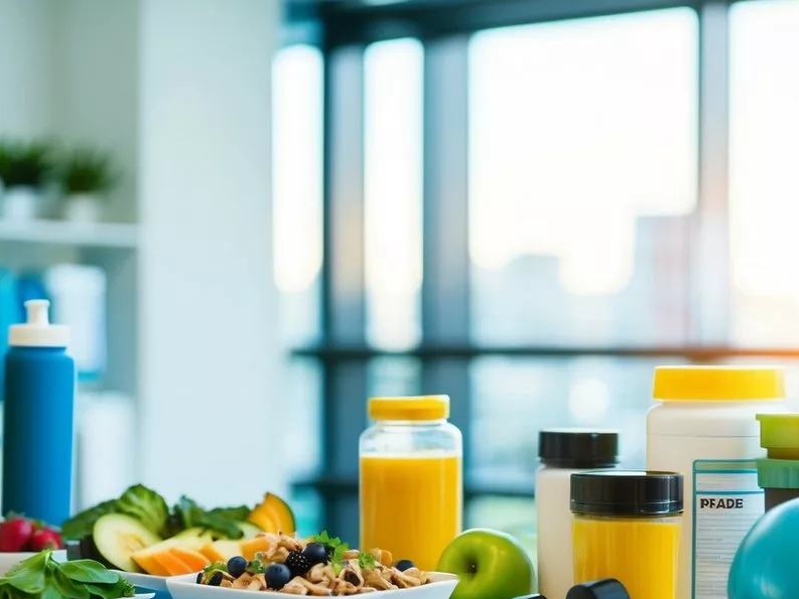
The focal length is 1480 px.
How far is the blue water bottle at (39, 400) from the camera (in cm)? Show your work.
Edges: (42, 300), (38, 520)
Actual span ≈ 28.3 cm
Span in pixels = √((42 - 38)² + (520 - 300)²) = 220 px
Distance = focal length · actual span / span in pixels = 1480 · 28.3 / 220 = 190.4 cm
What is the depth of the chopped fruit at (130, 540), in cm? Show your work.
Edges: (92, 530), (140, 567)
Actual span ≈ 6.8 cm
Span in pixels = √((140 - 92)² + (567 - 530)²) = 61 px
Distance = focal length · actual span / span in pixels = 1480 · 6.8 / 61 = 165.0 cm
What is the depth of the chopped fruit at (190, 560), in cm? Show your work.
Edges: (174, 557), (210, 560)
Actual span ≈ 3.9 cm
Span in pixels = √((210 - 174)² + (560 - 557)²) = 36 px
Distance = focal length · actual span / span in pixels = 1480 · 3.9 / 36 = 160.3 cm
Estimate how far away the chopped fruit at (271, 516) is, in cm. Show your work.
Edges: (247, 518), (295, 518)
Actual span ≈ 5.7 cm
Span in pixels = 295 - 247 = 48 px
Distance = focal length · actual span / span in pixels = 1480 · 5.7 / 48 = 175.8 cm
